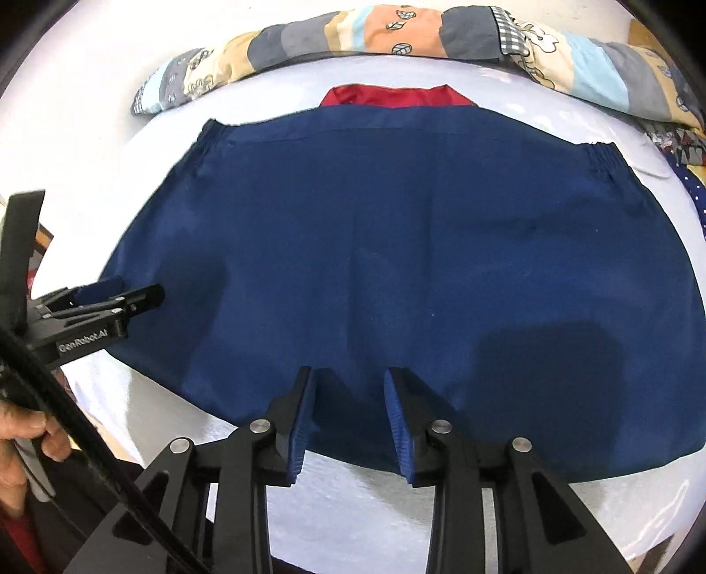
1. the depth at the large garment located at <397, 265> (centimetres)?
14.3 centimetres
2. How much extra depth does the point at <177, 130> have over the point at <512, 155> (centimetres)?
27.5 centimetres
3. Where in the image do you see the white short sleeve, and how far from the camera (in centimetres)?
There isn't a white short sleeve in this view.
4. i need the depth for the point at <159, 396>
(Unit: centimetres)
15.3 centimetres
